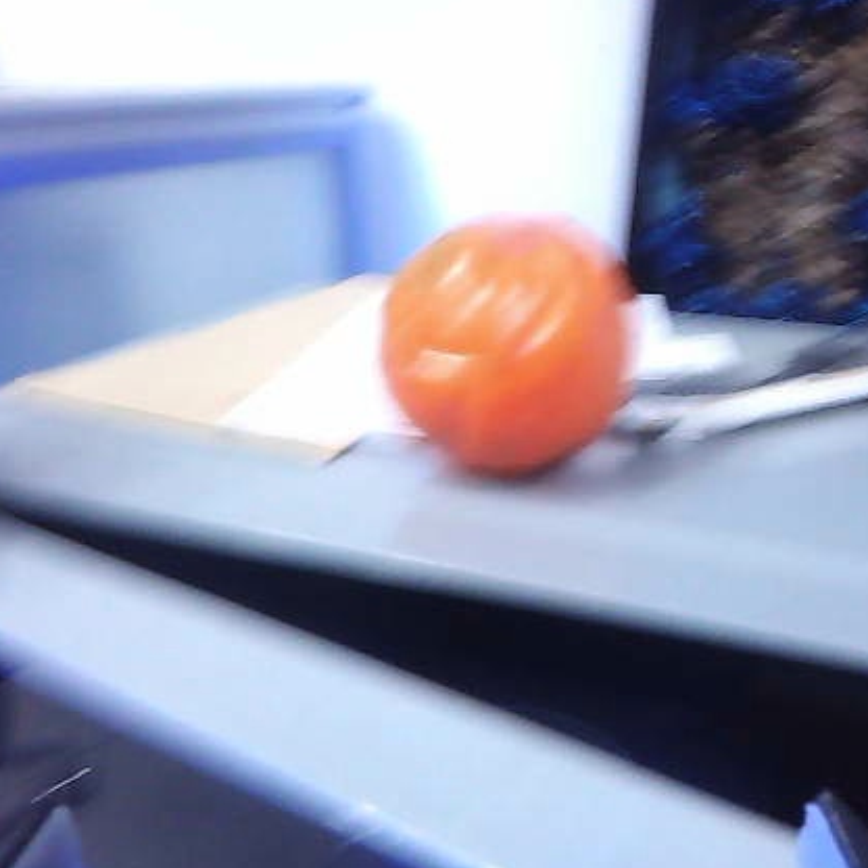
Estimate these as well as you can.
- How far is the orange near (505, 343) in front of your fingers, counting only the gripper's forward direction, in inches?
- 6.6 inches.
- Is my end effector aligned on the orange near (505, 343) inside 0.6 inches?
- Nope.
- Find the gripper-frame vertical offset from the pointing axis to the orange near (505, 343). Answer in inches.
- 1.1 inches down.
